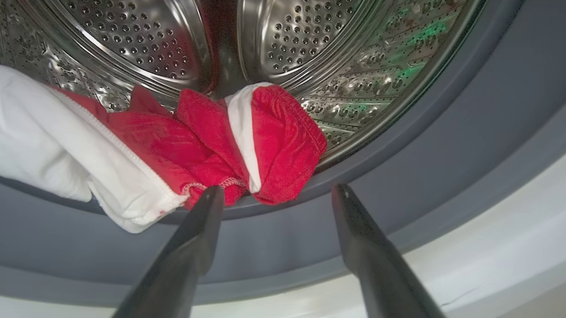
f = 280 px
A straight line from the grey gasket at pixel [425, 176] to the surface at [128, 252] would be 18.1 cm long.
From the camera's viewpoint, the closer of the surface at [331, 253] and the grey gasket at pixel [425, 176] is the grey gasket at pixel [425, 176].
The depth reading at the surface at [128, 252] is 17.5 cm.
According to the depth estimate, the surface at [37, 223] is 16.0 cm from the camera.
